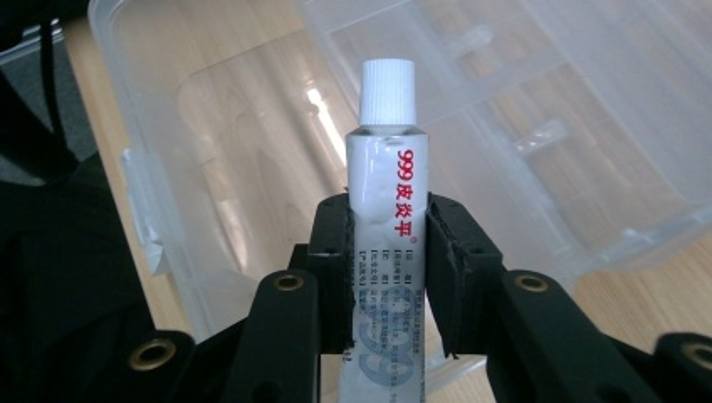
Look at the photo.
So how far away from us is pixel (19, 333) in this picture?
Looks like 258 mm.
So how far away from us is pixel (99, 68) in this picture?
Looks like 344 mm.
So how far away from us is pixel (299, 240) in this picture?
Looks like 291 mm.
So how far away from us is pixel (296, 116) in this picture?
Looks like 325 mm.
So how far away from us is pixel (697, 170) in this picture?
Looks like 303 mm.
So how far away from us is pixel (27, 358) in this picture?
Looks like 255 mm.
